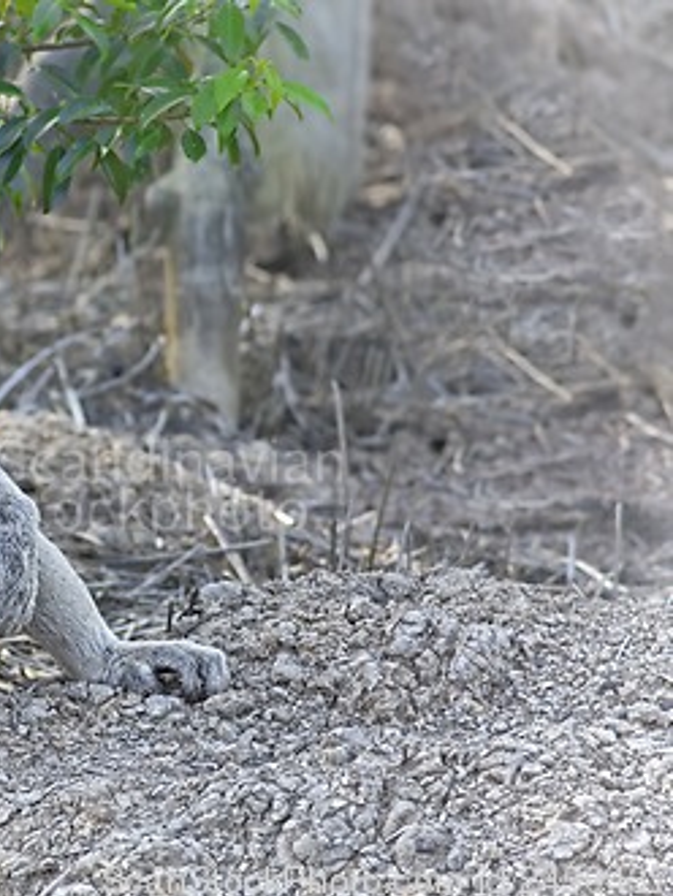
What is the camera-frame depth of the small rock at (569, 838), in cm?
839.8
